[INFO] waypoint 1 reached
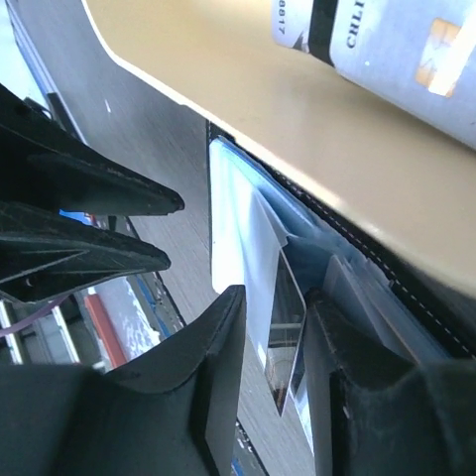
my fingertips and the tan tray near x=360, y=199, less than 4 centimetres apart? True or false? false
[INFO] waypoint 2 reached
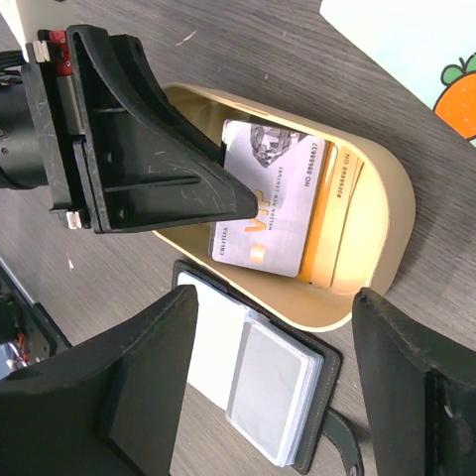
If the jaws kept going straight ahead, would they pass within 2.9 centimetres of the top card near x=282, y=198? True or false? false
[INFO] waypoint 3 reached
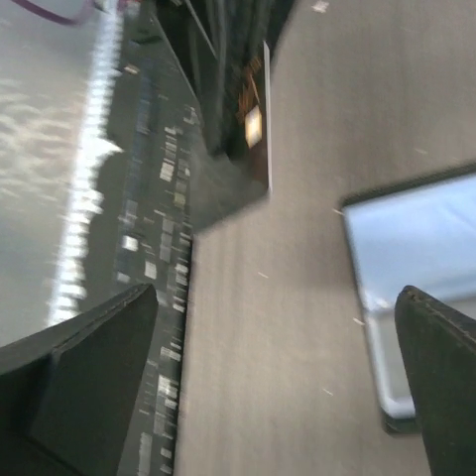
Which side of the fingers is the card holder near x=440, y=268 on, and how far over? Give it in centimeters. Looks like 10.3 centimetres to the right.
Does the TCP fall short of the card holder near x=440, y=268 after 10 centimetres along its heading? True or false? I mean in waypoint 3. false
